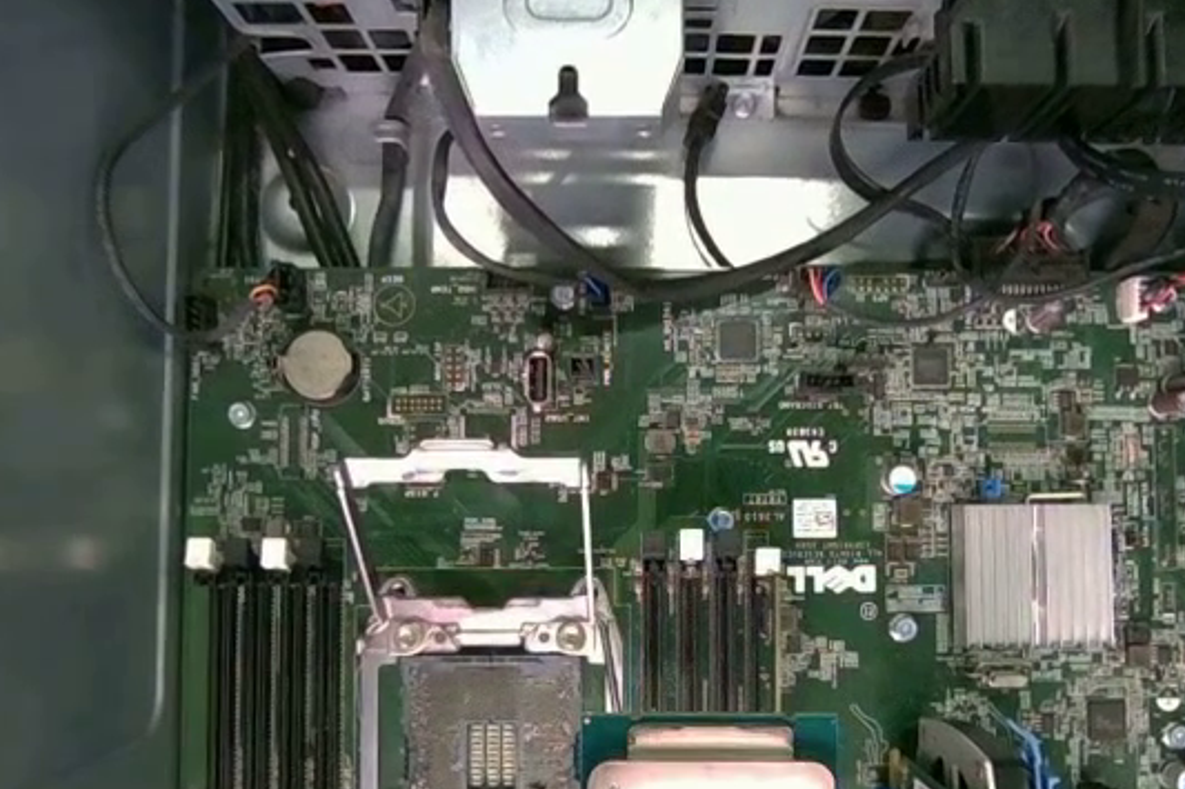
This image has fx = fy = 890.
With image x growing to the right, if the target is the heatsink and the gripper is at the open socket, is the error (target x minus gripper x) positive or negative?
positive
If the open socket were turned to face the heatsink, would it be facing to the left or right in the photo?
right
